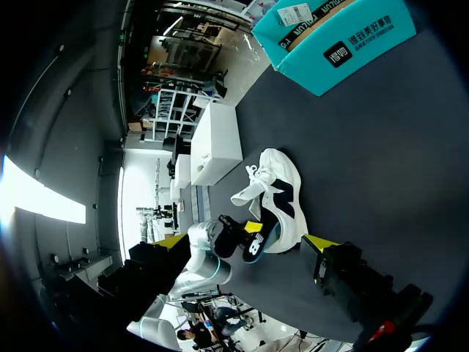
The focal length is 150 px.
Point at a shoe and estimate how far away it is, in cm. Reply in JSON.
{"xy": [272, 191], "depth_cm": 36.6}
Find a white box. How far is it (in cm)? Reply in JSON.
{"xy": [215, 144], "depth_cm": 59.3}
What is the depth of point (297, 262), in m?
0.373
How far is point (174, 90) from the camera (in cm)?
264.5
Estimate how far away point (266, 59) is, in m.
1.755
